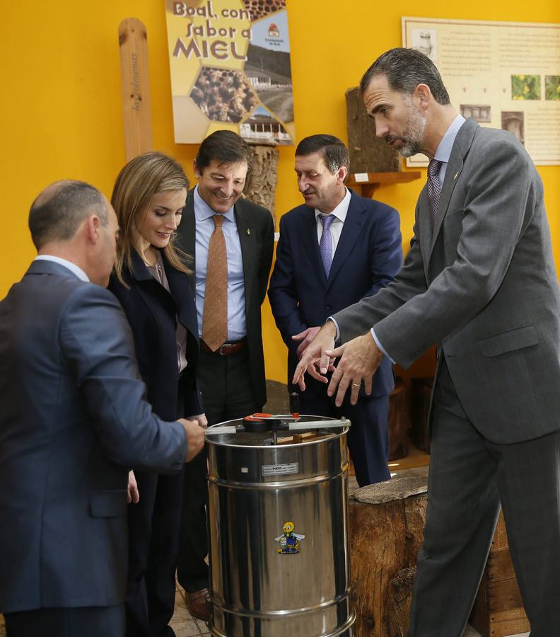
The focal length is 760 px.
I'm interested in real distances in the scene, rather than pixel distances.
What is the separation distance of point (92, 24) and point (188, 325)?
2.68 meters

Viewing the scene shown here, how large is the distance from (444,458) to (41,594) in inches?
48.1

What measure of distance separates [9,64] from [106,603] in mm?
3530

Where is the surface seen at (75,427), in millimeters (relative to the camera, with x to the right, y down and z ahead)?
(-411, 219, 1526)

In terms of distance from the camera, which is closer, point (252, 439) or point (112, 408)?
point (112, 408)

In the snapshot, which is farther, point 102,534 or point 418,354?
point 418,354

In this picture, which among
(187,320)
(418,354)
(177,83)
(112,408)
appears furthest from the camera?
(177,83)

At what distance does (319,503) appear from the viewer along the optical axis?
84.2 inches

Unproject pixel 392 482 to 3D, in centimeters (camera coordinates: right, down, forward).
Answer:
(40, 59, 273)

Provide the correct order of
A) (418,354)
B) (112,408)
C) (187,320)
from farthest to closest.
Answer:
1. (187,320)
2. (418,354)
3. (112,408)

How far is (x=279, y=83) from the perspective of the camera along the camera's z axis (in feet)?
14.9

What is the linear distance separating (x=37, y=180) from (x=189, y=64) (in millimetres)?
1099

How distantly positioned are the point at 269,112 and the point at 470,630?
3.05 meters

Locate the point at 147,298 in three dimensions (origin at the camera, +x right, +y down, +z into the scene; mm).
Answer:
(-395, -60, 2266)

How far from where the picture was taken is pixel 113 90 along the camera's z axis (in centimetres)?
439

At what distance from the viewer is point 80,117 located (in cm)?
435

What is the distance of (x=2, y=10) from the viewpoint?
13.8 ft

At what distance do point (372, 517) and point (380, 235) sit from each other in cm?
125

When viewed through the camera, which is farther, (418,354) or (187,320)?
(187,320)

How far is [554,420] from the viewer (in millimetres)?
2006

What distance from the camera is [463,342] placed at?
2.10 meters

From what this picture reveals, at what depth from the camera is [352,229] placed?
3271mm

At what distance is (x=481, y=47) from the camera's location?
509 cm
